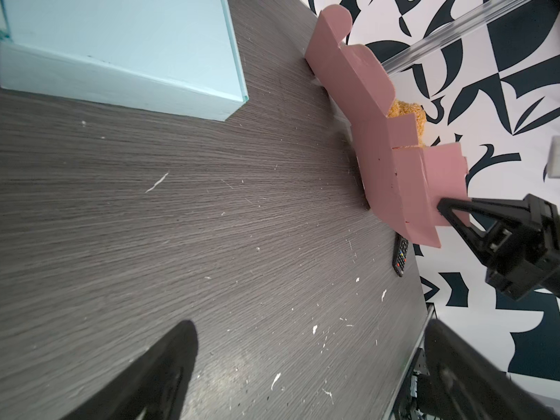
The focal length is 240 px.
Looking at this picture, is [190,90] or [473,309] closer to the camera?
[190,90]

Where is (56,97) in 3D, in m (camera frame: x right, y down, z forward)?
(-0.144, -0.069, 0.169)

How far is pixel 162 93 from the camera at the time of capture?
18.9 cm

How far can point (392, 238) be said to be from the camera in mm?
558

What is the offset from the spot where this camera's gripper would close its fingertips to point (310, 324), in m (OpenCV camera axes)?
(0.030, 0.089, 0.206)

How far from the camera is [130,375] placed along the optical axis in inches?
2.85

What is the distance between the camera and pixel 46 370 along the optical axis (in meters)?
0.15

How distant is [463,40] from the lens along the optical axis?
0.59m

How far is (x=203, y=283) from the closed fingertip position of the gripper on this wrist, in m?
0.14

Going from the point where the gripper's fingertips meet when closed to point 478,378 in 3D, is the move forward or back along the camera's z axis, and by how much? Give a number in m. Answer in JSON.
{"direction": "back", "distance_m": 0.034}

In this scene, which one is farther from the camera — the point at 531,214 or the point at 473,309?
the point at 473,309

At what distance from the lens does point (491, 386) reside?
5.7 centimetres

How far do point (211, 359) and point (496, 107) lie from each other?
80.9 cm

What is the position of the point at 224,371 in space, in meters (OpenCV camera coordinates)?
(-0.046, 0.130, 0.217)

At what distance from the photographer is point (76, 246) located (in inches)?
6.49

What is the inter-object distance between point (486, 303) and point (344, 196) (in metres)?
0.57

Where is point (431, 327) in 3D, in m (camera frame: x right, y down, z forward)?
(0.058, 0.042, 0.086)

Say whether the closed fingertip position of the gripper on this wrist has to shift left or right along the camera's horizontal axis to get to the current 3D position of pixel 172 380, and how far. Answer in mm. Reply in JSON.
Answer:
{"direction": "left", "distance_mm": 48}

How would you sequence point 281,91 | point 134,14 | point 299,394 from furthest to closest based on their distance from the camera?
point 281,91 > point 299,394 > point 134,14

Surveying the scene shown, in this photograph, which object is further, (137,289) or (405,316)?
(405,316)

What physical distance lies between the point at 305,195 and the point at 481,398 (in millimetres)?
287

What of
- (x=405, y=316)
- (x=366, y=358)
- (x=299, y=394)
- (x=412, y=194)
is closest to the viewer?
(x=299, y=394)

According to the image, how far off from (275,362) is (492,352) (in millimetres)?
742

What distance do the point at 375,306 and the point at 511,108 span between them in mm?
596

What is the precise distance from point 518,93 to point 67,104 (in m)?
0.85

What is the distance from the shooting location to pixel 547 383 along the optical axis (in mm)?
539

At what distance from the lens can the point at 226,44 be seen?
0.22 metres
